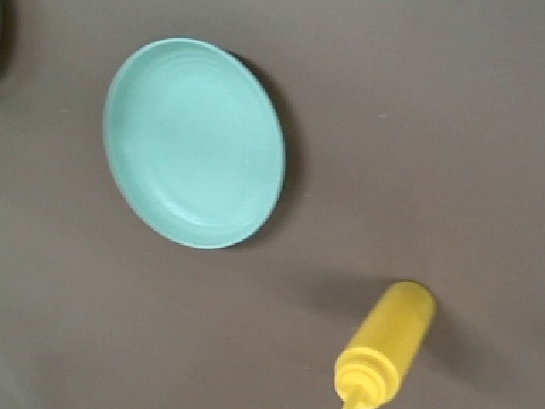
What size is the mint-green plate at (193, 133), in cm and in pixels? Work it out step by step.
Actual span ≈ 19.7 cm
Opposite edges: (160, 41), (228, 246)
Apparent span = √((228 - 160)² + (246 - 41)²) = 216 px
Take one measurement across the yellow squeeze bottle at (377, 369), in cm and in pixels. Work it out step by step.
Actual span ≈ 4.5 cm
Opposite edges: (342, 352), (401, 381)
Apparent span = √((401 - 342)² + (381 - 352)²) = 66 px
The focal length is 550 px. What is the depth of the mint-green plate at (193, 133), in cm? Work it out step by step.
Depth = focal length × actual span / apparent span = 550 × 19.7 / 216 = 50.2 cm
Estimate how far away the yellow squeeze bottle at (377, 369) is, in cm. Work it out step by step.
Depth = focal length × actual span / apparent span = 550 × 4.5 / 66 = 37.5 cm
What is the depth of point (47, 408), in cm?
79.3
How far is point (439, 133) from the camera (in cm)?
44.8
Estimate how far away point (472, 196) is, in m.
0.455
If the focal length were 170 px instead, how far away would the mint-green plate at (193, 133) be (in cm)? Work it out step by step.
Depth = focal length × actual span / apparent span = 170 × 19.7 / 216 = 15.5 cm
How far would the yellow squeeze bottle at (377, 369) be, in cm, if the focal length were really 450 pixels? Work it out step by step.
Depth = focal length × actual span / apparent span = 450 × 4.5 / 66 = 30.7 cm
